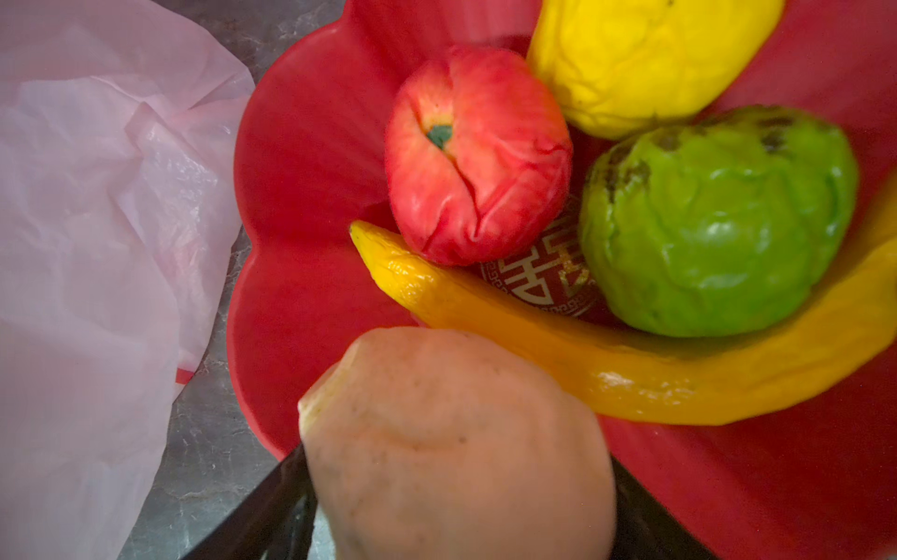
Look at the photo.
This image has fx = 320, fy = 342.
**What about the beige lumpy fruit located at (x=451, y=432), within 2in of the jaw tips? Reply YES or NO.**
YES.

